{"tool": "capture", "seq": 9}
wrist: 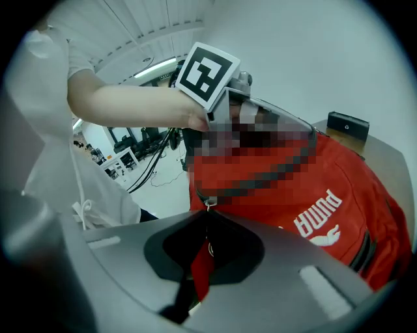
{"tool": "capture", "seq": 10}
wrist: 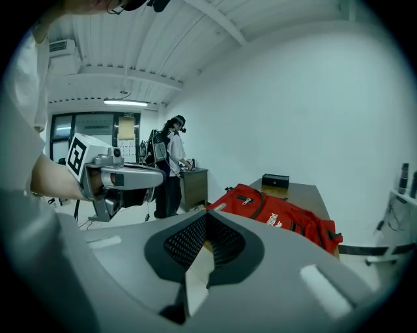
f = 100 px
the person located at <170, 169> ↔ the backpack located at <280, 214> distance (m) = 1.266
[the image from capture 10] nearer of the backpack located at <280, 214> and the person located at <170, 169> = backpack
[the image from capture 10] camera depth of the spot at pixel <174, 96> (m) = 2.565
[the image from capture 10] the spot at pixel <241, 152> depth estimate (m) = 1.241
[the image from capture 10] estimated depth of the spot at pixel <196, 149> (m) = 1.932
